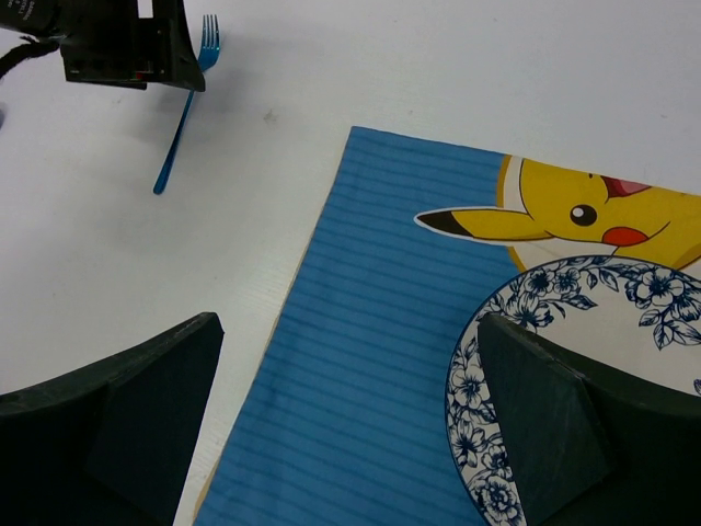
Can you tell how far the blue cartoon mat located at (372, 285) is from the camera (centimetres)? 35.2cm
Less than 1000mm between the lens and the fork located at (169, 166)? Yes
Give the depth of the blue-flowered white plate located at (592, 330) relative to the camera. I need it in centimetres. 30.5cm
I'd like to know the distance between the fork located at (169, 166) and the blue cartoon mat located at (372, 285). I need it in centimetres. 25.0cm
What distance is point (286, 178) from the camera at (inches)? 16.0in
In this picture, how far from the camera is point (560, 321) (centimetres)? 31.1cm
